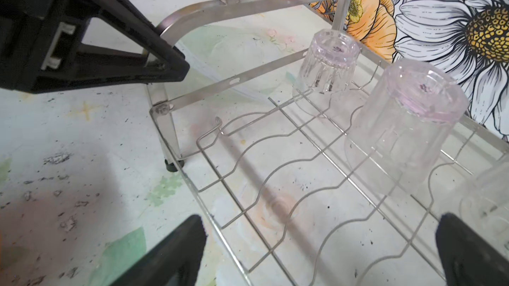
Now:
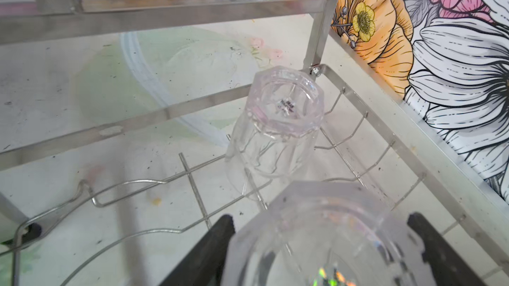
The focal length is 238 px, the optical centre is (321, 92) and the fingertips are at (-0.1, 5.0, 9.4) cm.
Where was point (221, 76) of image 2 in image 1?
[254, 59]
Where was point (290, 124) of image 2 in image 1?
[344, 57]
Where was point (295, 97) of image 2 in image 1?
[340, 44]
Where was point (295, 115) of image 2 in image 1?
[344, 53]
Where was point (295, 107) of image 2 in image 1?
[342, 49]
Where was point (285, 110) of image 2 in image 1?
[338, 51]
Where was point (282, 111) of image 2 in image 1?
[336, 51]
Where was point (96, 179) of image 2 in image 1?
[199, 132]
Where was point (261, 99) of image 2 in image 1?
[321, 47]
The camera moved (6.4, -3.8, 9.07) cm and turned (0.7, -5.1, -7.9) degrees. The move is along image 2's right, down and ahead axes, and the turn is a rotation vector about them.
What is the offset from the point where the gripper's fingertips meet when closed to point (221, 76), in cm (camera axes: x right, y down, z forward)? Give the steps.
Match in image 1: (254, 59)
Lens distortion: small
Without the rotation = (254, 59) rotated by (-0.7, 5.1, 7.9) degrees = (281, 55)
Disparity in x = 281 - 221 = 60 px
Pixels from centre = 281 - 321 = -40 px
Depth = (focal length * move right - pixels from centre * move ahead) / disparity = (238 * 6.4 - (-40) * 9.07) / 60 = (1523.2 - (-362.8)) / 60 = 1886 / 60 = 31.4 cm
Right of the camera = (x - centre x) * depth / focal length = (221 - 321) * 31.4 / 238 = -13.2 cm
Down from the camera = (y - centre y) * depth / focal length = (76 - 92) * 31.4 / 238 = -2.1 cm
Offset = (right, down, depth) - fingertips = (-13.2, -2.1, 31.4) - (-0.1, 5.0, 9.4) = (-13.1, -7.1, 22.0) cm
Is that point where the fingertips would close? no
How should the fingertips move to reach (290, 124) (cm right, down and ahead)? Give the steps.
Match in image 1: (344, 57)
Lens distortion: small
Without the rotation = (344, 57) rotated by (-0.7, 5.1, 7.9) degrees = (370, 65)
Disparity in x = 370 - 290 = 80 px
Pixels from centre = 370 - 321 = 49 px
Depth = (focal length * move right - pixels from centre * move ahead) / disparity = (238 * 6.4 - 49 * 9.07) / 80 = (1523.2 - 444.43) / 80 = 1078.77 / 80 = 13.5 cm
Right of the camera = (x - centre x) * depth / focal length = (290 - 321) * 13.5 / 238 = -1.8 cm
Down from the camera = (y - centre y) * depth / focal length = (124 - 92) * 13.5 / 238 = 1.8 cm
Offset = (right, down, depth) - fingertips = (-1.8, 1.8, 13.5) - (-0.1, 5.0, 9.4) = (-1.7, -3.2, 4.1) cm
Is that point where the fingertips would close? no
